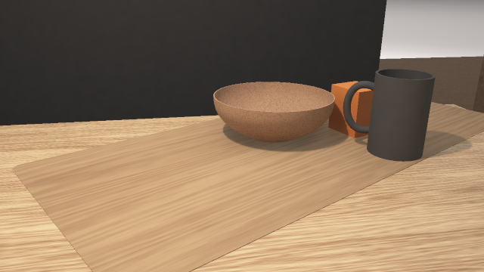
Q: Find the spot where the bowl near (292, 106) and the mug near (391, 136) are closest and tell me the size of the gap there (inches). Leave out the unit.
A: 0.5
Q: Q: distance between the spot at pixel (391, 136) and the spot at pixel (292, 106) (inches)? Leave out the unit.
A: 7.4
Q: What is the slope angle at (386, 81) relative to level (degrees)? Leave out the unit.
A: 90
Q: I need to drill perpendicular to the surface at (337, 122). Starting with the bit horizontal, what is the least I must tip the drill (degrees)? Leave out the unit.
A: 0
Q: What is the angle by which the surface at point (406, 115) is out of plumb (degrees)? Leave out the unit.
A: 0
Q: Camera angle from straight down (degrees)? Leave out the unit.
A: 70
